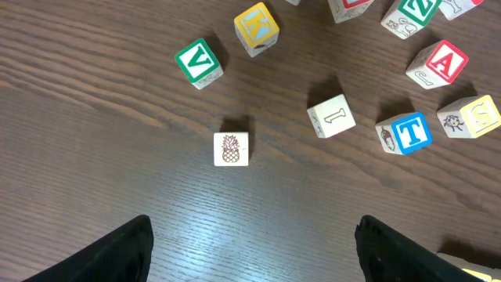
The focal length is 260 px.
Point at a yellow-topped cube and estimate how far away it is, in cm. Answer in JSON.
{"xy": [256, 27], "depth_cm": 22.1}
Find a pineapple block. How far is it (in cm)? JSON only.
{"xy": [230, 141], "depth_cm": 22.4}
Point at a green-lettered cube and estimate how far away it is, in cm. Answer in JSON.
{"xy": [197, 61], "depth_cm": 22.2}
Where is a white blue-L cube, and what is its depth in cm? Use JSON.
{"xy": [404, 134], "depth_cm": 22.4}
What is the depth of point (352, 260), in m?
0.26
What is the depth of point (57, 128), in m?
0.26
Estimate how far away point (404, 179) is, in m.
0.26
